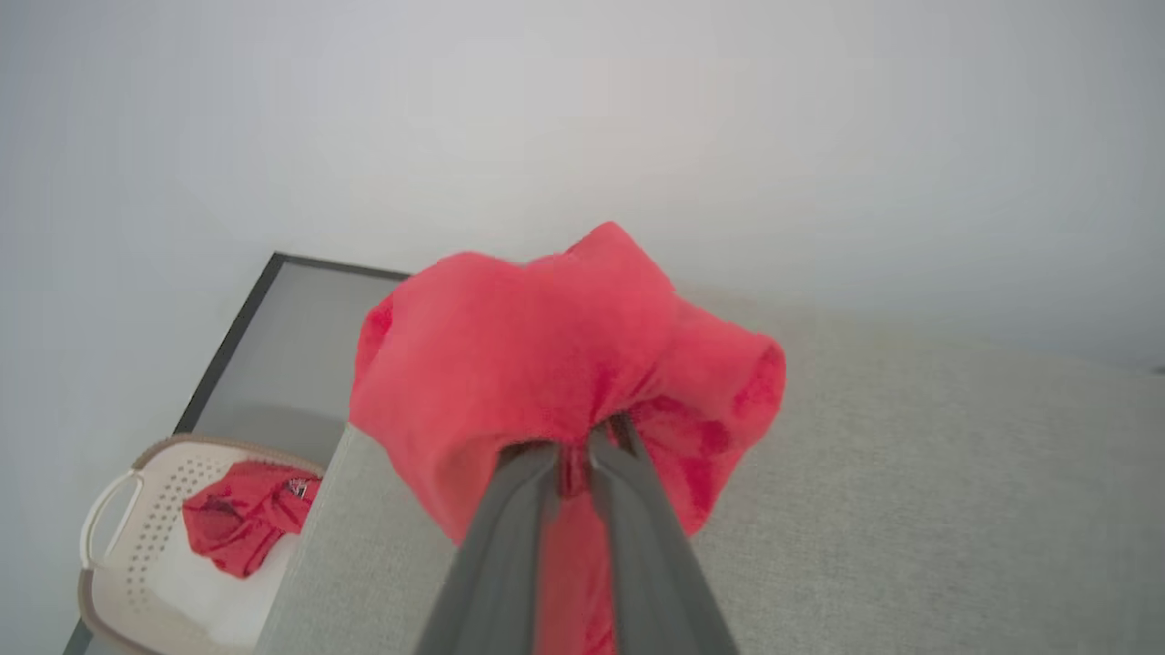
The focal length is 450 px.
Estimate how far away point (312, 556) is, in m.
0.290
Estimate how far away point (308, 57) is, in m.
0.399
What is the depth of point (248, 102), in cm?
46.3
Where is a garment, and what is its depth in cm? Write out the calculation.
Position in the image: (252, 508)
Edge pixels: (223, 477), (278, 540)
Span in pixels = √((278 - 223)² + (540 - 477)²) = 84 px
Real span ≈ 10.2 cm
Depth = focal length · real span / span in pixels = 450 · 10.2 / 84 = 54.6 cm
